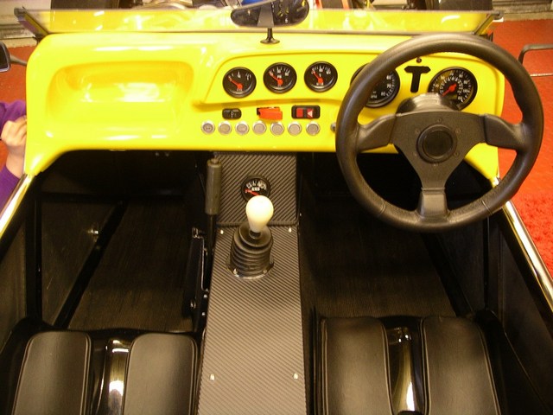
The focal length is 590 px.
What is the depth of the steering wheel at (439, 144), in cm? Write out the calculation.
Edge pixels: (335, 131), (543, 131)
Physical size: about 33.6 cm
Size in pixels = 543 - 335 = 208 px
Depth = focal length * physical size / size in pixels = 590 * 33.6 / 208 = 95.3 cm
